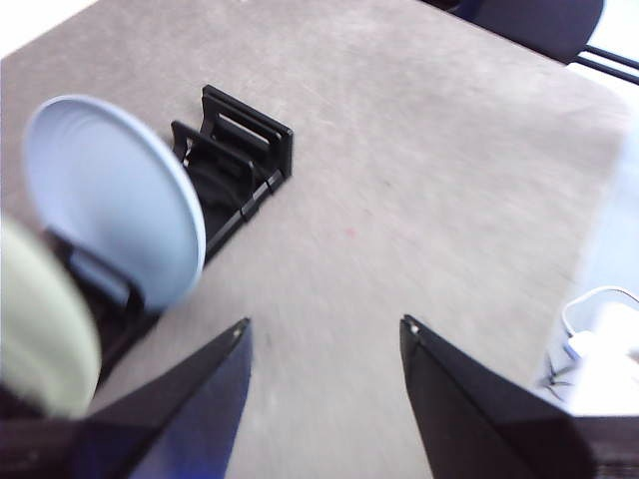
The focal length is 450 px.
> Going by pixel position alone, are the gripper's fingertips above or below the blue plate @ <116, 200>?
below
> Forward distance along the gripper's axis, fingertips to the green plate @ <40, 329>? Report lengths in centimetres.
20.1 cm
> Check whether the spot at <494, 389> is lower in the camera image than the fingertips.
yes
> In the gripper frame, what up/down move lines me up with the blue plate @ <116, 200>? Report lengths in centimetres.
down: 3.8 cm
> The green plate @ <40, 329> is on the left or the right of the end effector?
left
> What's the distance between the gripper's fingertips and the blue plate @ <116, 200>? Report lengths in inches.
13.4 in
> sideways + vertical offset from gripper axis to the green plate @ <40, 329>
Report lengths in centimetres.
left: 22.9 cm, then down: 12.3 cm
